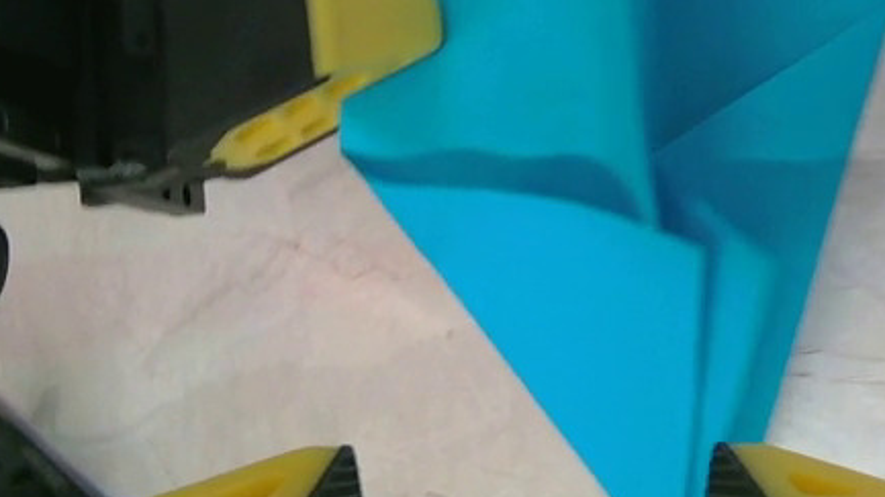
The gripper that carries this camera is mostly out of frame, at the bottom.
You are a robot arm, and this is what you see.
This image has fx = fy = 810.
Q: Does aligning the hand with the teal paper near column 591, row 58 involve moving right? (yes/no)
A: Yes.
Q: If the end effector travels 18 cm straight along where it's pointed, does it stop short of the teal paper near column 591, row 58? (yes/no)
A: No.
